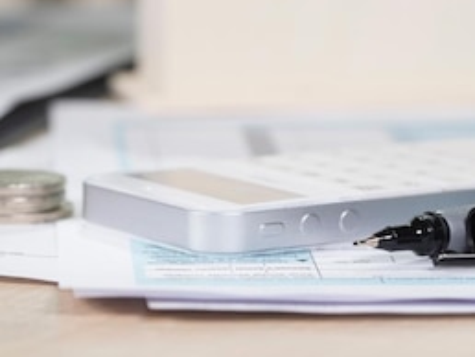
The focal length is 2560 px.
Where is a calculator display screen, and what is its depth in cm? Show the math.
Pixel: (218, 186)
Edges: (139, 173), (293, 197)
Size in pixels = sqrt((293 - 139)^2 + (197 - 173)^2) = 156 px
True size: about 3.3 cm
Distance from the camera = focal length * true size / size in pixels = 2560 * 3.3 / 156 = 54.2 cm
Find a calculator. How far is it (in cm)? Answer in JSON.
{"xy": [326, 194], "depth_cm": 53.4}
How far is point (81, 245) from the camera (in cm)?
53.1
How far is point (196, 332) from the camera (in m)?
0.491
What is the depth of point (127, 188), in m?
0.540
